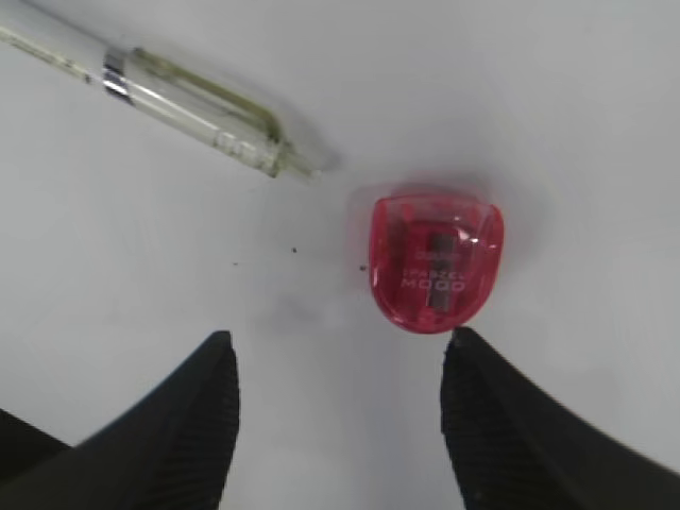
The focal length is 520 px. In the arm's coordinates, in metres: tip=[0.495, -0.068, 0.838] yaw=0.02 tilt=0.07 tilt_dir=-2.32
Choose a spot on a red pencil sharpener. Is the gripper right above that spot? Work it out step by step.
Red pencil sharpener: pixel (436, 243)
Going straight down, the gripper lands at: (342, 243)
Gap right in the image ≈ 0.027 m
Gap up in the image ≈ 0.009 m
Image right, in the arm's axes = (cos(yaw), sin(yaw)) = (cos(0.02), sin(0.02)) = (1.000, 0.020)
Image up, in the arm's axes = (-sin(yaw), cos(yaw)) = (-0.020, 1.000)
Move = gap right * image right + gap up * image up = 0.027 * (1.000, 0.020) + 0.009 * (-0.020, 1.000) = (0.027, 0.010) m
Target = tip + move = (0.495, -0.068) + (0.027, 0.010) = (0.522, -0.058) m
Distance to move = sqrt(0.027^2 + 0.010^2) = 0.029 m
Lined up (within 0.02 m)? 0.029 >= 0.02, so no
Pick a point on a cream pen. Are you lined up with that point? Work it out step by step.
Cream pen: pixel (214, 114)
Going straight down, the gripper lands at: (342, 243)
Gap right in the image ≈ -0.035 m
Gap up in the image ≈ 0.042 m
Image right, in the arm's axes = (cos(yaw), sin(yaw)) = (cos(0.02), sin(0.02)) = (1.000, 0.020)
Image up, in the arm's axes = (-sin(yaw), cos(yaw)) = (-0.020, 1.000)
Move = gap right * image right + gap up * image up = -0.035 * (1.000, 0.020) + 0.042 * (-0.020, 1.000) = (-0.036, 0.041) m
Target = tip + move = (0.495, -0.068) + (-0.036, 0.041) = (0.459, -0.027) m
Distance to move = sqrt((-0.036)^2 + 0.041^2) = 0.055 m
Lined up (within 0.02 m)? 0.055 >= 0.02, so no
